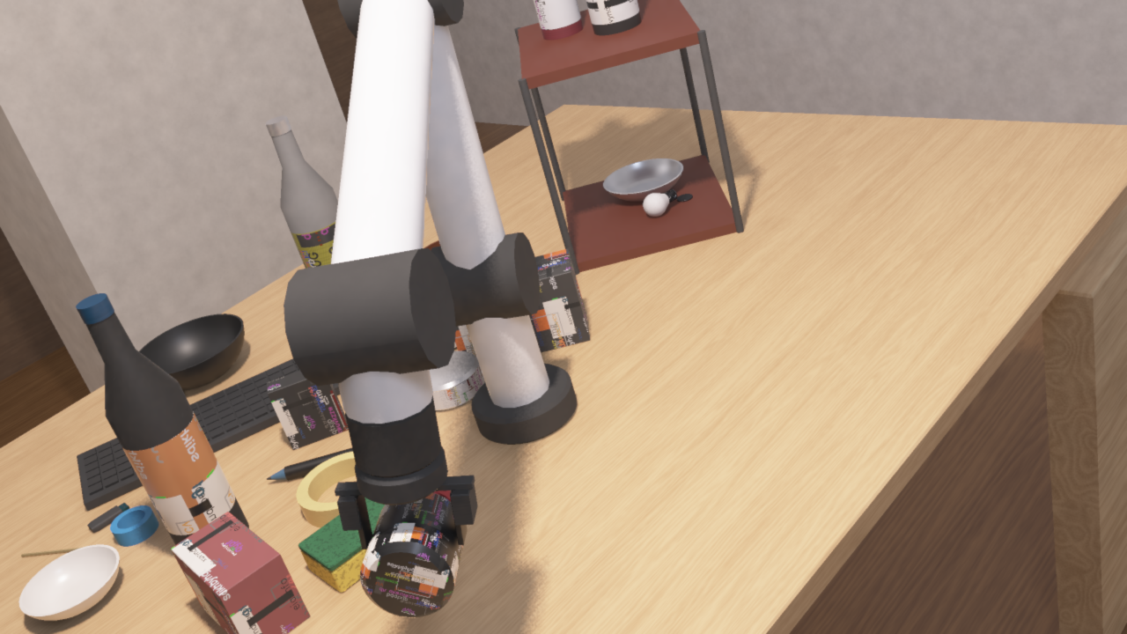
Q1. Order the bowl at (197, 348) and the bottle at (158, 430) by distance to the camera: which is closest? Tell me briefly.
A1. The bottle is nearer.

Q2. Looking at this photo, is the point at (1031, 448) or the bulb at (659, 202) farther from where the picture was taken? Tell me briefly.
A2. The point at (1031, 448), by depth.

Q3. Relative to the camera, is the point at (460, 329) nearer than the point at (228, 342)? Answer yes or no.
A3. Yes

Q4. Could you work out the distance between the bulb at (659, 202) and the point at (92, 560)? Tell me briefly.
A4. I'd say 86 cm.

